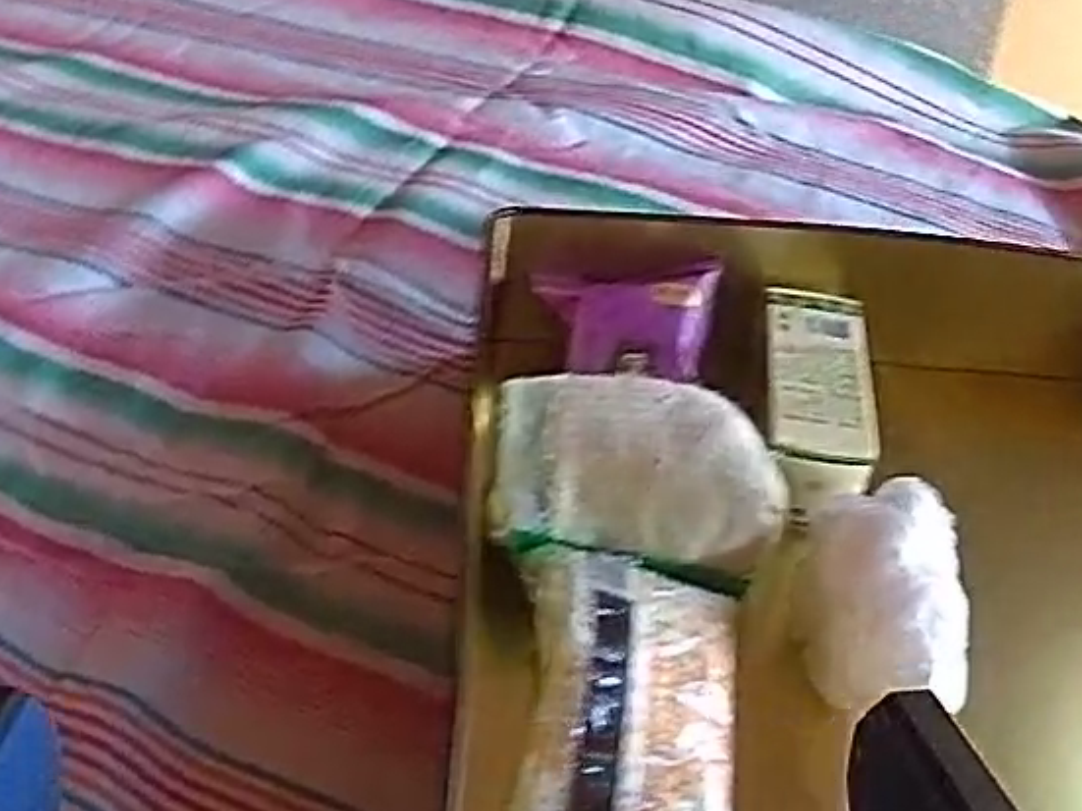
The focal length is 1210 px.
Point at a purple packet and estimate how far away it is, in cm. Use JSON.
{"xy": [649, 321], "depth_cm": 35.3}
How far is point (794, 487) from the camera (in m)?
0.328
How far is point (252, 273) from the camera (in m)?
0.415
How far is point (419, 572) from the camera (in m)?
0.318
